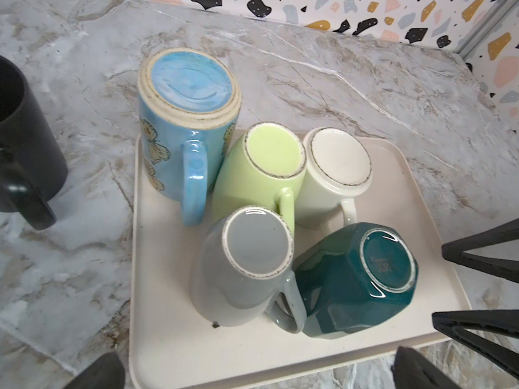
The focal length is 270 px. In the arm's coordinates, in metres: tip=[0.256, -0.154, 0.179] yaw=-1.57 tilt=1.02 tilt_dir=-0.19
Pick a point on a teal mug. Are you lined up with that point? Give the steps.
Teal mug: at (356, 280)
Where the gripper would land if lowered vertically: (202, 371)
Error right in the picture ≈ 0.090 m
Error up in the picture ≈ 0.052 m
Picture right, in the arm's axes = (cos(yaw), sin(yaw)) = (cos(-1.57), sin(-1.57)) = (0.001, -1.000)
Picture up, in the arm's axes = (-sin(yaw), cos(yaw)) = (1.000, 0.001)
Move = error right × picture right + error up × picture up = 0.090 × (0.001, -1.000) + 0.052 × (1.000, 0.001) = (0.052, -0.090) m
Target = tip + move = (0.256, -0.154) + (0.052, -0.090) = (0.308, -0.244) m
Length of the move = √(0.052² + (-0.090)²) = 0.104 m
Lined up (within 0.02 m)? 0.104 ≥ 0.02, so no
